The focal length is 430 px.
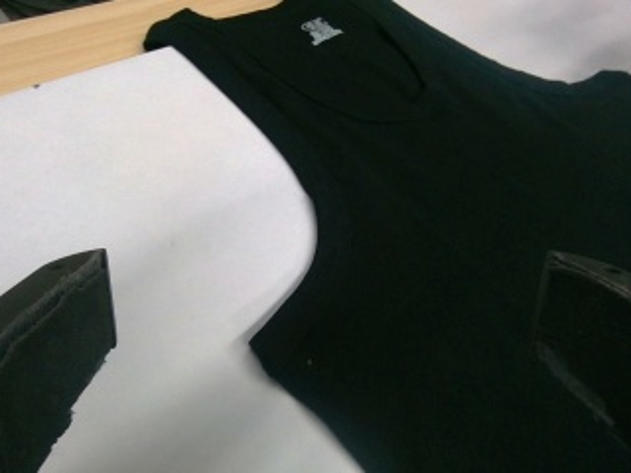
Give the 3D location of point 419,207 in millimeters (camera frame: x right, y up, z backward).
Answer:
(56, 16, -239)

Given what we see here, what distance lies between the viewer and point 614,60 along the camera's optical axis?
40.9 cm

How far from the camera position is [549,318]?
8.8 centimetres

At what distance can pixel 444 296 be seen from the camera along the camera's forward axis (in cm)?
21.1

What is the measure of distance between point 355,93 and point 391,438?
0.210 meters

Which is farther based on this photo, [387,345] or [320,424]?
[387,345]

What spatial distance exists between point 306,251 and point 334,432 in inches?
3.22

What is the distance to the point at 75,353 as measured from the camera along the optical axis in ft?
0.235

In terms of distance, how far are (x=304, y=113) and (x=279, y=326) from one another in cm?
14.0

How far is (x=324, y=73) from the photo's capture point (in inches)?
11.46

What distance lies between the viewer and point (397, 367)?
0.183m

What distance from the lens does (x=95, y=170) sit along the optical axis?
8.00 inches

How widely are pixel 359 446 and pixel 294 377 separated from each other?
0.115 feet

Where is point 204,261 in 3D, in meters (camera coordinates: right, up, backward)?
(-0.051, -0.011, -0.191)

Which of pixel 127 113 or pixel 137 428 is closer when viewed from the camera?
pixel 137 428

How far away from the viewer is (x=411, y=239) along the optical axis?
225 millimetres

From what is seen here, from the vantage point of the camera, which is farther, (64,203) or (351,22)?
(351,22)

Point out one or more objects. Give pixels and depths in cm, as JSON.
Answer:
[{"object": "collar", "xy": [316, 30], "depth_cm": 31.8}]
